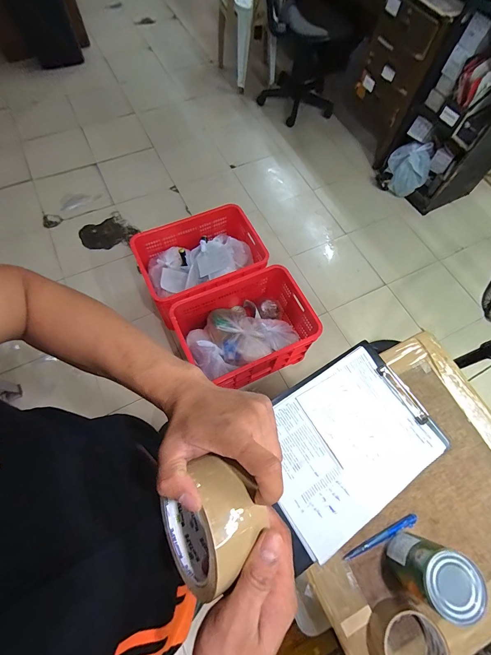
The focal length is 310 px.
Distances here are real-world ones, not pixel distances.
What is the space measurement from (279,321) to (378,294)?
2.199 feet

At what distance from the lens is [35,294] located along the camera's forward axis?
31.3 cm

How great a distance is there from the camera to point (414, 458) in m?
0.514

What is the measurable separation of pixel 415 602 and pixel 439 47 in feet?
7.193

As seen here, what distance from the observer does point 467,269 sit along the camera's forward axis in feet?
5.864

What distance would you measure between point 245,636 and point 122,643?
0.170 metres

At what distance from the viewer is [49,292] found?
0.319 metres

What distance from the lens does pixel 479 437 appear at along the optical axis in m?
0.543

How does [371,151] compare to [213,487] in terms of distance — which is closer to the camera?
[213,487]

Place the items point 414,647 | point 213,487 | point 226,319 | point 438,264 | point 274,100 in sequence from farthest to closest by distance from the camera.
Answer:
point 274,100
point 438,264
point 226,319
point 414,647
point 213,487

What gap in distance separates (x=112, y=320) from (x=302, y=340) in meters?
0.944

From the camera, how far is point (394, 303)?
5.557 feet

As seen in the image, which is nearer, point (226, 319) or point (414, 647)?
point (414, 647)

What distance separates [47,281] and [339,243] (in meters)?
1.759

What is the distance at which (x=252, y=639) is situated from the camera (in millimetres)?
195

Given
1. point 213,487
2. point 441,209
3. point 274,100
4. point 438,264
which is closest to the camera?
point 213,487

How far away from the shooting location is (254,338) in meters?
1.269

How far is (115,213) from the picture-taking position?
1.881 metres

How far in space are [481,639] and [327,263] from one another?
1583 millimetres

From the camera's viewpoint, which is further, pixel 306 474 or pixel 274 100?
pixel 274 100

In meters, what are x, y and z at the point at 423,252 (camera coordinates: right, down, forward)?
(1.058, -0.446, 1.814)

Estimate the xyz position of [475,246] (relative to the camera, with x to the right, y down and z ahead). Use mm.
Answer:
(1491, -524, 1980)

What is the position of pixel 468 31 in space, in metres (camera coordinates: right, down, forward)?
(1.028, -1.362, 1.405)
